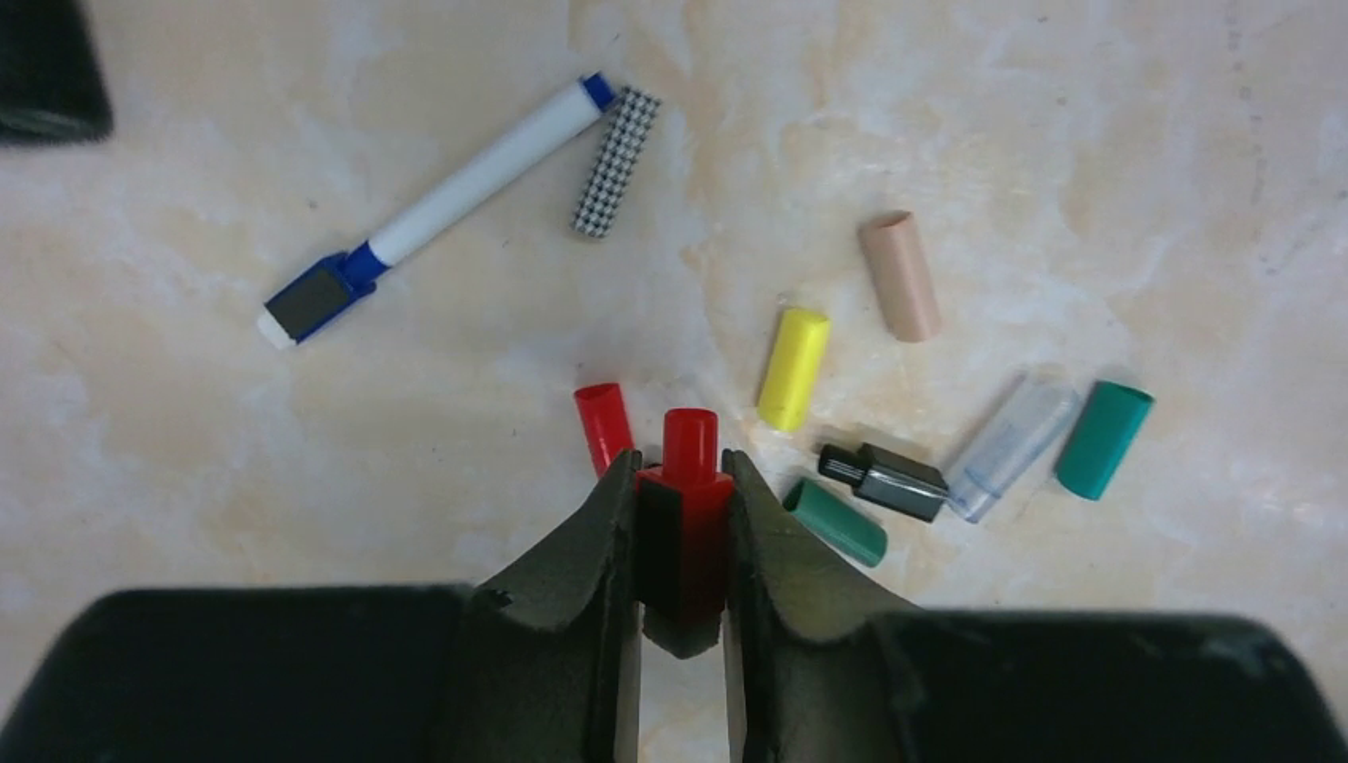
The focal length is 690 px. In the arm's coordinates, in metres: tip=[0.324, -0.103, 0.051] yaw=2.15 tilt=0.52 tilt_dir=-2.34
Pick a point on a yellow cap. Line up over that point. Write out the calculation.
Yellow cap: at (801, 334)
Going straight down, the gripper lands at: (685, 470)
Offset right in the image ≈ 0.025 m
Offset up in the image ≈ 0.021 m
Image right, in the arm's axes = (cos(yaw), sin(yaw)) = (cos(2.15), sin(2.15)) = (-0.547, 0.837)
Image up, in the arm's axes = (-sin(yaw), cos(yaw)) = (-0.837, -0.547)
Move = offset right × image right + offset up × image up = 0.025 × (-0.547, 0.837) + 0.021 × (-0.837, -0.547) = (-0.031, 0.009) m
Goal = tip + move = (0.324, -0.103) + (-0.031, 0.009) = (0.293, -0.094) m
Distance to move = √((-0.031)² + 0.009²) = 0.032 m
Lined up before moving (within 0.02 m)? 0.032 ≥ 0.02, so no
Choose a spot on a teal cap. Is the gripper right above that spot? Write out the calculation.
Teal cap: at (1116, 412)
Going straight down, the gripper lands at: (685, 470)
Offset right in the image ≈ 0.106 m
Offset up in the image ≈ 0.002 m
Image right, in the arm's axes = (cos(yaw), sin(yaw)) = (cos(2.15), sin(2.15)) = (-0.547, 0.837)
Image up, in the arm's axes = (-sin(yaw), cos(yaw)) = (-0.837, -0.547)
Move = offset right × image right + offset up × image up = 0.106 × (-0.547, 0.837) + 0.002 × (-0.837, -0.547) = (-0.060, 0.088) m
Goal = tip + move = (0.324, -0.103) + (-0.060, 0.088) = (0.264, -0.015) m
Distance to move = √((-0.060)² + 0.088²) = 0.107 m
Lined up (within 0.02 m)? 0.107 ≥ 0.02, so no
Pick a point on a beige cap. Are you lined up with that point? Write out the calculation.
Beige cap: at (890, 245)
Going straight down, the gripper lands at: (685, 470)
Offset right in the image ≈ 0.044 m
Offset up in the image ≈ 0.044 m
Image right, in the arm's axes = (cos(yaw), sin(yaw)) = (cos(2.15), sin(2.15)) = (-0.547, 0.837)
Image up, in the arm's axes = (-sin(yaw), cos(yaw)) = (-0.837, -0.547)
Move = offset right × image right + offset up × image up = 0.044 × (-0.547, 0.837) + 0.044 × (-0.837, -0.547) = (-0.061, 0.013) m
Goal = tip + move = (0.324, -0.103) + (-0.061, 0.013) = (0.263, -0.090) m
Distance to move = √((-0.061)² + 0.013²) = 0.062 m
Lined up (within 0.02 m)? 0.062 ≥ 0.02, so no
